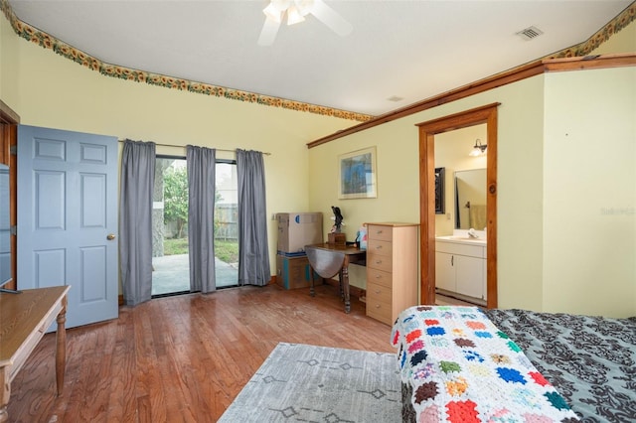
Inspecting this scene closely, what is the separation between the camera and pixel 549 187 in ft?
7.04

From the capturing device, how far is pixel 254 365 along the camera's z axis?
221cm

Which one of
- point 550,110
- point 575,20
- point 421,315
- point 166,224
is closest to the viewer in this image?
point 421,315

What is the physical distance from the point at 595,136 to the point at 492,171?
0.68 meters

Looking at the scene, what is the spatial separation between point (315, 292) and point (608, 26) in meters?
4.17

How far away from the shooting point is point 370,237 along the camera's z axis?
325 cm

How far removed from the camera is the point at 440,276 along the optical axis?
12.9 feet

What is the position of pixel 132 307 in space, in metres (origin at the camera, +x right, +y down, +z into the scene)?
(-2.22, 1.15, 3.49)

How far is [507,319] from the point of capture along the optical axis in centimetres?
149

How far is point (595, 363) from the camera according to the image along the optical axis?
1.09 m

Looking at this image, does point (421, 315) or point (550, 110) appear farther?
point (550, 110)

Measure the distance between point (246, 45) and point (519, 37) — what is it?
2737 mm

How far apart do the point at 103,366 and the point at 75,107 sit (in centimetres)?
278

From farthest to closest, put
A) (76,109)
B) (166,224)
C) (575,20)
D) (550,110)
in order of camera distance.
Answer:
(166,224) → (76,109) → (575,20) → (550,110)

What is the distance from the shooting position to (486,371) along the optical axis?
0.99 m

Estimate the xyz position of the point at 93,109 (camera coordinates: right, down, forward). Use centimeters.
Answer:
(-261, -118, 339)

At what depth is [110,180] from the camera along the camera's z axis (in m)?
3.14

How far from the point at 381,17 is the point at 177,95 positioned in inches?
110

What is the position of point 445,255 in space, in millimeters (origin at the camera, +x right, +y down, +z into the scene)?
(1693, 586, 3861)

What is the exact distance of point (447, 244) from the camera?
151 inches

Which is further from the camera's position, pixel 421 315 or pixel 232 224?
pixel 232 224

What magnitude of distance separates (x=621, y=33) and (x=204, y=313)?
4.84 m

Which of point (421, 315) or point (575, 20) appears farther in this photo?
point (575, 20)
